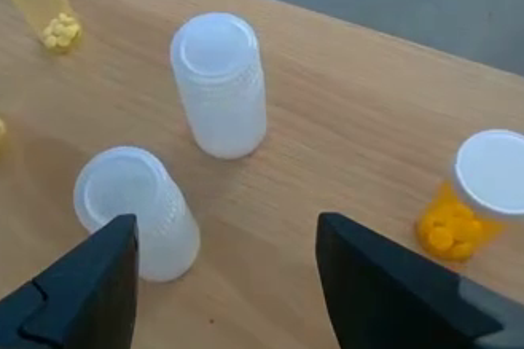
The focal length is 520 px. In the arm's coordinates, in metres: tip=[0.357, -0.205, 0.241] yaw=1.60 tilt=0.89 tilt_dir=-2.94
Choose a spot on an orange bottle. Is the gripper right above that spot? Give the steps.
Orange bottle: at (480, 196)
Spot straight below the gripper: (271, 322)
Error right in the picture ≈ 0.064 m
Error up in the picture ≈ 0.021 m
Picture right, in the arm's axes = (cos(yaw), sin(yaw)) = (cos(1.60), sin(1.60)) = (-0.029, 1.000)
Picture up, in the arm's axes = (-sin(yaw), cos(yaw)) = (-1.000, -0.029)
Move = error right × picture right + error up × picture up = 0.064 × (-0.029, 1.000) + 0.021 × (-1.000, -0.029) = (-0.023, 0.063) m
Target = tip + move = (0.357, -0.205) + (-0.023, 0.063) = (0.334, -0.142) m
Distance to move = √((-0.023)² + 0.063²) = 0.067 m
Lined up (within 0.02 m)? 0.067 ≥ 0.02, so no
